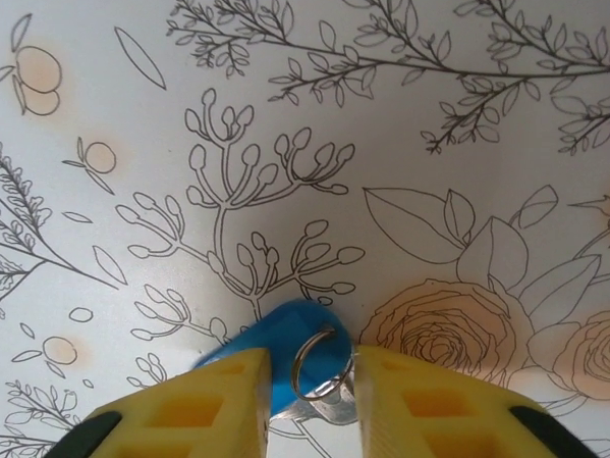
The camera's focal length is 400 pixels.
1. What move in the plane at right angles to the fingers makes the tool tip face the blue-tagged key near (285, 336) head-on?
Left 0.007 metres and up 0.006 metres.
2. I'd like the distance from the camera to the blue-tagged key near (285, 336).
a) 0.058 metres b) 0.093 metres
b
